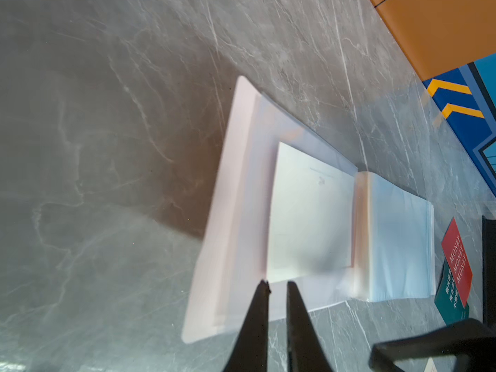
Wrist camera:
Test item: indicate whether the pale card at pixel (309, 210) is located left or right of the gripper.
right
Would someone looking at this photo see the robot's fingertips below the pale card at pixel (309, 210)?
yes
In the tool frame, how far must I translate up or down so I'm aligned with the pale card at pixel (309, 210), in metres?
down by 0.071
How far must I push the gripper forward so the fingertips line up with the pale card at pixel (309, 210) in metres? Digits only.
0.143
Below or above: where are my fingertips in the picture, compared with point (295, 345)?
above
